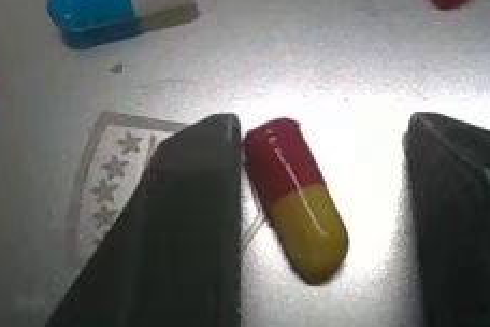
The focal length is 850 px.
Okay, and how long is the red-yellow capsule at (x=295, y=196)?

2.0 centimeters or so.

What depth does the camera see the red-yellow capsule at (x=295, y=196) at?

That's 9.8 centimeters.

